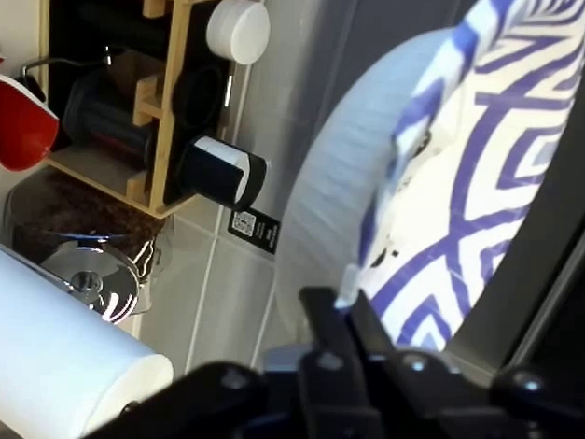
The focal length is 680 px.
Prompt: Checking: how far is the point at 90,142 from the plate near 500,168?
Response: 0.672 m.

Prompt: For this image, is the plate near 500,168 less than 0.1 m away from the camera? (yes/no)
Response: No.

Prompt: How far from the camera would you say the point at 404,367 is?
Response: 0.129 m.

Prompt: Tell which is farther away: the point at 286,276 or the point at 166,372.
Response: The point at 166,372.

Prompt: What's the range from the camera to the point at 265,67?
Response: 0.823 m.

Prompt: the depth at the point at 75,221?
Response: 0.834 m.

